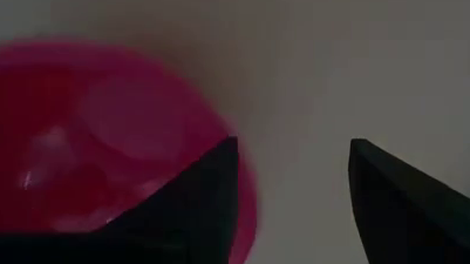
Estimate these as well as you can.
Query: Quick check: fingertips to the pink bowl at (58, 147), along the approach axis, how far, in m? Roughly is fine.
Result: 0.04 m.
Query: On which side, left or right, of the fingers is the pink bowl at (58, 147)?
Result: Left.
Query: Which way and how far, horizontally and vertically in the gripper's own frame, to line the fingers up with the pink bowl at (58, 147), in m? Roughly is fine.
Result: Left by 0.09 m, down by 0.02 m.
